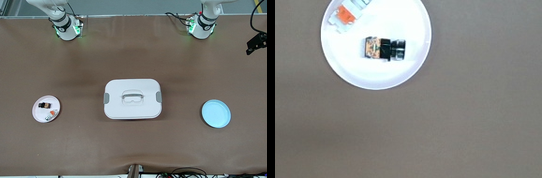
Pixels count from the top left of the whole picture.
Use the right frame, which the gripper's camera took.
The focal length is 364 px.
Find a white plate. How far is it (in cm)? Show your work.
Pixel: (376, 67)
Edge pixels: (320, 34), (431, 34)
Apparent size = 431 - 320 = 111 px
Actual size ≈ 18.8 cm
Distance from the camera = focal length × actual size / apparent size = 364 × 18.8 / 111 = 61.7 cm
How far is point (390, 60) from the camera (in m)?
0.626
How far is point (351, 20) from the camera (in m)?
0.593
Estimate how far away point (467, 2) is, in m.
0.611
